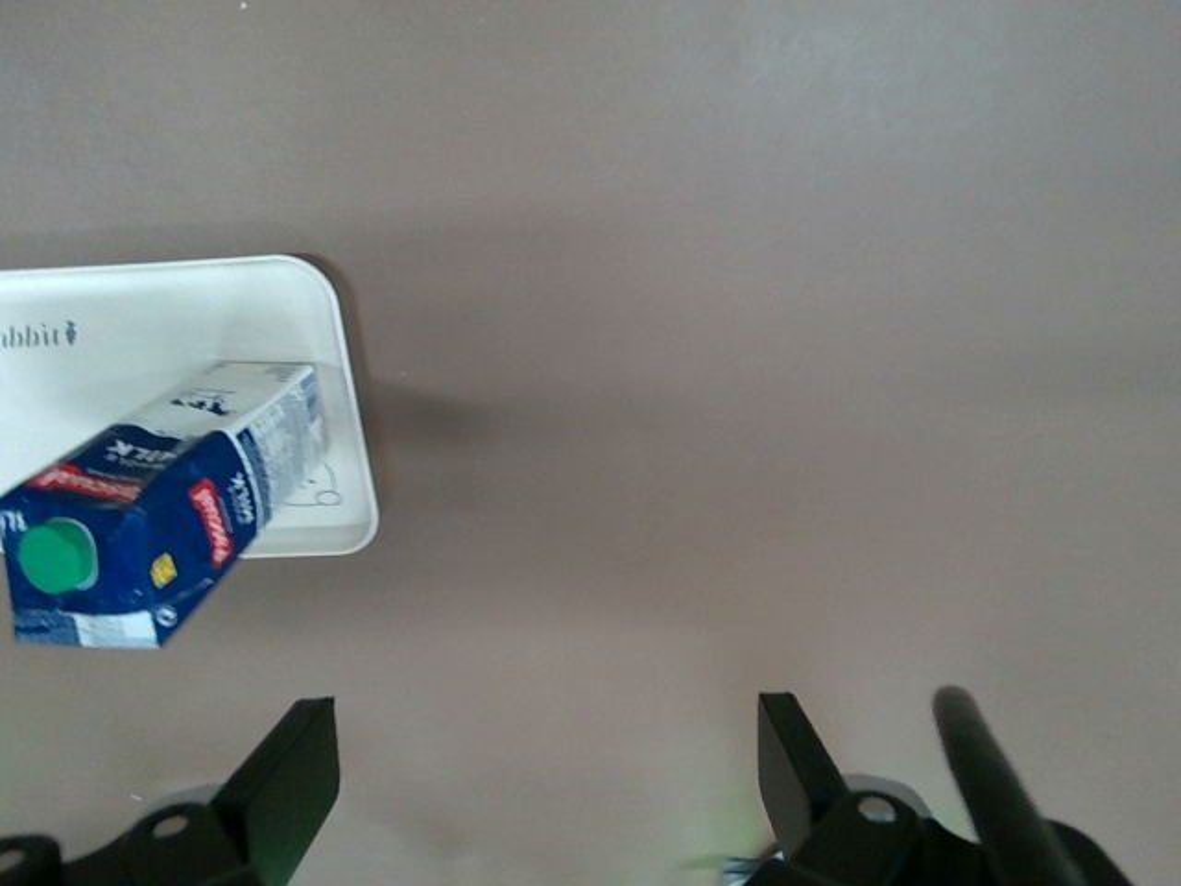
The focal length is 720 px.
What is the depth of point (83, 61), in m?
0.424
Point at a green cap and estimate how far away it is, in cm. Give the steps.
Location: (56, 554)
Endpoints: (22, 569), (94, 545)
Apparent size = √((94 - 22)² + (569 - 545)²) = 76 px
Physical size ≈ 3.4 cm
Distance = focal length · physical size / apparent size = 720 · 3.4 / 76 = 32.2 cm
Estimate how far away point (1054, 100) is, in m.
0.413
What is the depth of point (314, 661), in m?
0.590
